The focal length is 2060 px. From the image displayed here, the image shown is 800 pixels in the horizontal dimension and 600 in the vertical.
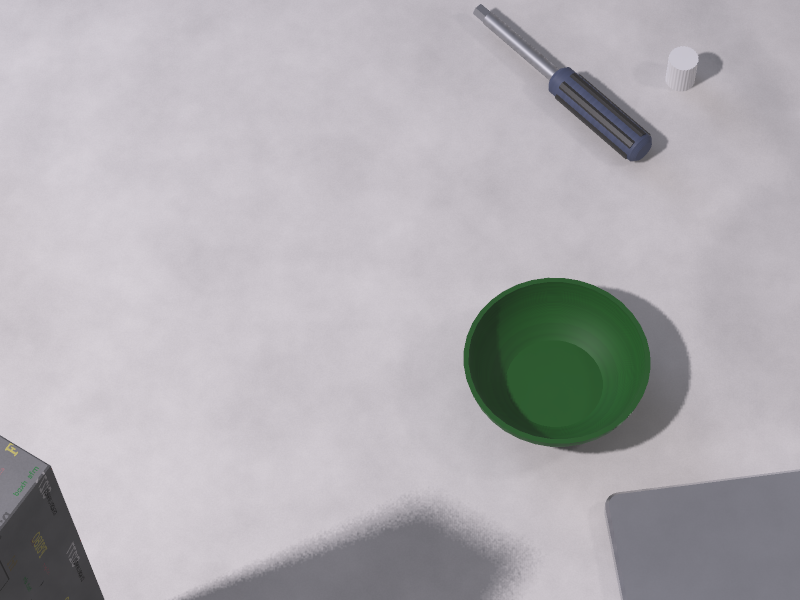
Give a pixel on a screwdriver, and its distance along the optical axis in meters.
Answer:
(577, 95), 1.318 meters

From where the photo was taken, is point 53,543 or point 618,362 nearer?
point 53,543

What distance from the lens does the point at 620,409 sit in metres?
1.213

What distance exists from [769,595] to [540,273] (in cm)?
24.9

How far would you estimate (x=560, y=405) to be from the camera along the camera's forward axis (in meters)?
1.230

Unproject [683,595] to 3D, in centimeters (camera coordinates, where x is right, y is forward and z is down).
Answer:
(16.0, 116.3, 16.7)

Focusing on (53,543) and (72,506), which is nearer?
(53,543)

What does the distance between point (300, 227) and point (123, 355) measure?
0.139 m

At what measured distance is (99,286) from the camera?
4.200ft

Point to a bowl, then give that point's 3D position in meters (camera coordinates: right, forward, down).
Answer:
(556,361), at (0.095, 1.245, 0.037)

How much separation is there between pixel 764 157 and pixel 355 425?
1.050 ft

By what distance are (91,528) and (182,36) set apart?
0.354m

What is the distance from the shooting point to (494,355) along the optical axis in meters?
1.239

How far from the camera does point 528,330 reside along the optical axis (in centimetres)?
125.0

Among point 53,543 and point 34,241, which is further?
point 34,241

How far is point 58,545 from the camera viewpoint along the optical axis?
3.078 feet

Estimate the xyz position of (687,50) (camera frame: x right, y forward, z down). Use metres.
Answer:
(0.185, 1.330, -0.161)

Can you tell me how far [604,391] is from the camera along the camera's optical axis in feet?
4.046

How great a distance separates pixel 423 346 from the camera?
1256 millimetres
